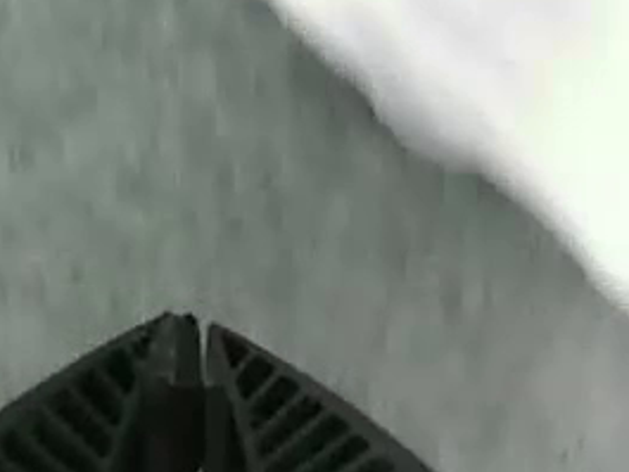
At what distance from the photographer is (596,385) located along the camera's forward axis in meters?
0.266

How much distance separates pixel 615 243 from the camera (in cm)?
22.5

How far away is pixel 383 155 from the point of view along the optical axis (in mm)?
247

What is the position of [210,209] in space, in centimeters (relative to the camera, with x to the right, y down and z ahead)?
(-2.4, -0.6, 24.1)

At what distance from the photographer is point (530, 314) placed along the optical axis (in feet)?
0.852

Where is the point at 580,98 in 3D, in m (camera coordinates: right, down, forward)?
(0.055, -0.029, 0.224)

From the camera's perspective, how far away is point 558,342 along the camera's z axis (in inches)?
10.32

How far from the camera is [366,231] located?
0.815 ft

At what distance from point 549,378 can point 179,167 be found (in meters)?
0.103

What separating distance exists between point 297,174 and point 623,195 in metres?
0.070

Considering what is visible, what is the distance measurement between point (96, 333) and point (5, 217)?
0.108 feet

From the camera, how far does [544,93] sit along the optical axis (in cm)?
22.3

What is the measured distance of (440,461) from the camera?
259 mm

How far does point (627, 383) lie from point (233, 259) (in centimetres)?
10.2

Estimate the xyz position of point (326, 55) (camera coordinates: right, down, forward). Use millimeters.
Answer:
(3, -41, 240)

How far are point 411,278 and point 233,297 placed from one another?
0.042m

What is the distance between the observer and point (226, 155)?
240mm
